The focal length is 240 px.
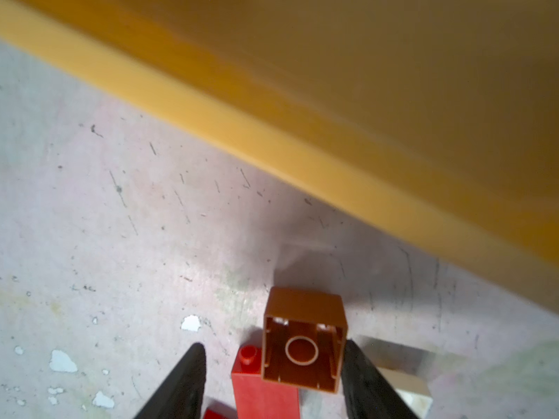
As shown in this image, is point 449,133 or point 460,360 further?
point 460,360

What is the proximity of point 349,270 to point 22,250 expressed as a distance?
0.184 m

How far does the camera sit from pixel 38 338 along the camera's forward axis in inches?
5.65

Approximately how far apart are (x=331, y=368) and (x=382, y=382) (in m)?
0.033

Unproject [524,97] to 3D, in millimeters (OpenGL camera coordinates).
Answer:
(84, 36, -87)

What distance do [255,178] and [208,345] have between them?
0.302 feet

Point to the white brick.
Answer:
(401, 384)

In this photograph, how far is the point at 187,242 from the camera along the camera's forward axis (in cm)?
11.6

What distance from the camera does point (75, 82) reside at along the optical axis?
0.104 metres

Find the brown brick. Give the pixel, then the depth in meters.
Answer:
[302, 347], 0.102 meters

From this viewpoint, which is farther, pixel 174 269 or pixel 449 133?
pixel 174 269

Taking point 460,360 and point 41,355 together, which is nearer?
point 460,360

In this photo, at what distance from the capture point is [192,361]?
79 mm

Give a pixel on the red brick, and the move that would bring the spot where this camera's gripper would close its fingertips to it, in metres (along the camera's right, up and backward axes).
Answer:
(262, 391), offset (-0.004, -0.029, -0.018)

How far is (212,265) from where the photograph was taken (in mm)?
117

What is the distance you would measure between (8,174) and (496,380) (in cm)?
26.5

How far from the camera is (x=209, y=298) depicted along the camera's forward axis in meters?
0.122

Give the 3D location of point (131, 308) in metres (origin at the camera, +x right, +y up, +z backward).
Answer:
(-0.085, -0.053, -0.129)

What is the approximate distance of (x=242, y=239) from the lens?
0.368 ft

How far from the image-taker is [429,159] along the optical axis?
95 millimetres
